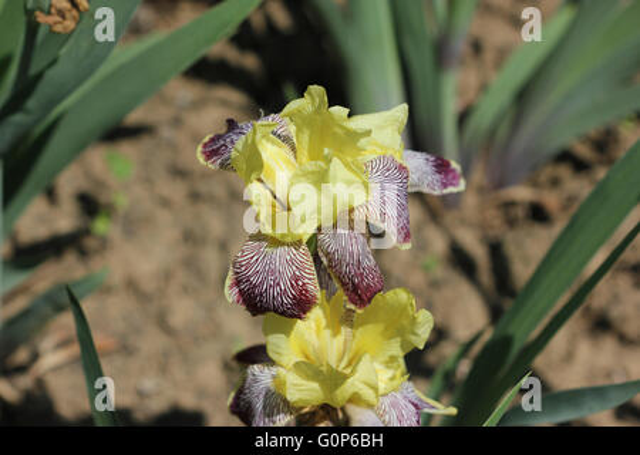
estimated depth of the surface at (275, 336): 49.9 centimetres
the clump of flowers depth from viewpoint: 47.3 centimetres
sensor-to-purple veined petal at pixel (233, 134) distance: 51.2 centimetres
